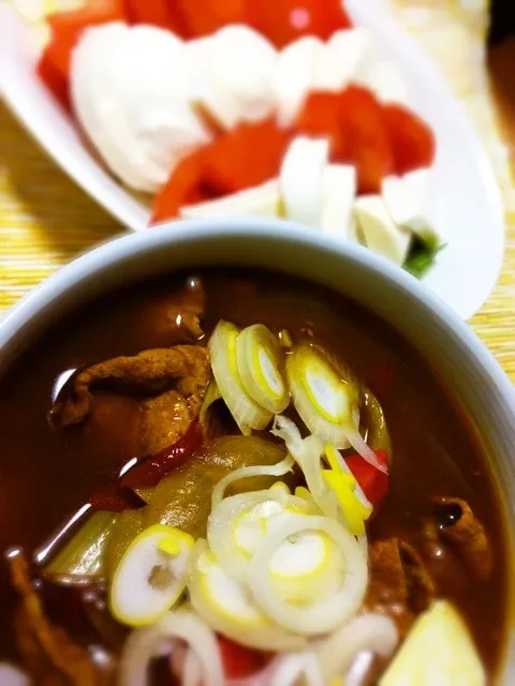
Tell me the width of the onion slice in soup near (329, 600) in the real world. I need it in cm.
From the image, the width of the onion slice in soup near (329, 600) is estimated at 2.6 centimeters.
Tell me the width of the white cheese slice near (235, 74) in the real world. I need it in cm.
From the image, the width of the white cheese slice near (235, 74) is estimated at 3.0 centimeters.
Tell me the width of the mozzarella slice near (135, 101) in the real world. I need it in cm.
From the image, the width of the mozzarella slice near (135, 101) is estimated at 5.2 centimeters.
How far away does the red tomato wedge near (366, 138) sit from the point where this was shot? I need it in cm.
From the lens, the red tomato wedge near (366, 138) is about 37.3 centimeters away.
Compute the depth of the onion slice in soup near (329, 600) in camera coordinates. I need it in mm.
Seen from the camera, the onion slice in soup near (329, 600) lies at a depth of 262 millimeters.
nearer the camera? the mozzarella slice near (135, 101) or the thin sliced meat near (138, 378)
Comparing the mozzarella slice near (135, 101) with the thin sliced meat near (138, 378), the nearer to the camera is the thin sliced meat.
